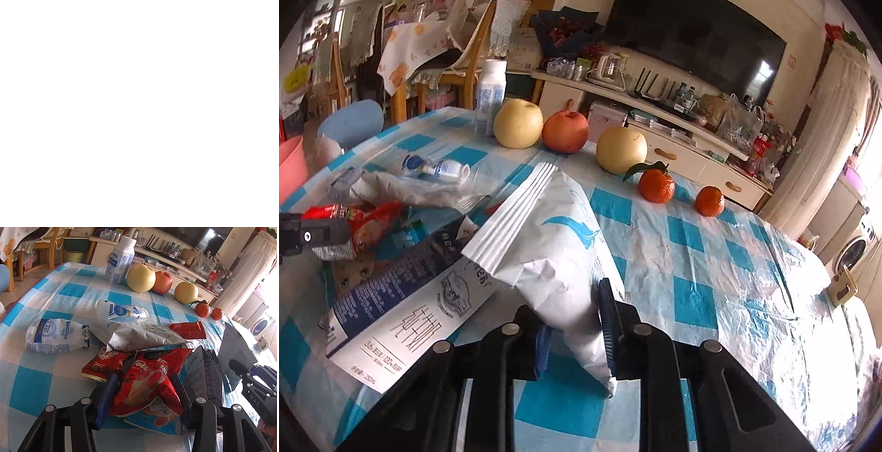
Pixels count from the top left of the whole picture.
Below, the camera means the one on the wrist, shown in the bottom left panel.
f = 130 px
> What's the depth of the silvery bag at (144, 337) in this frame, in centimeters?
15.7 cm.
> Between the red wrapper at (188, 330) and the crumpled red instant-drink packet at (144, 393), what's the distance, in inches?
7.5 in.
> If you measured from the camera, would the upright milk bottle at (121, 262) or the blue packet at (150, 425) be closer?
The blue packet.
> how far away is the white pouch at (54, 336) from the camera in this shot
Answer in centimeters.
13.9 cm.
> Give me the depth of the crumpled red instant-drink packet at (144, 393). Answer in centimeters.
9.8 cm.
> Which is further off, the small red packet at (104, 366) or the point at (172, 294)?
The point at (172, 294).
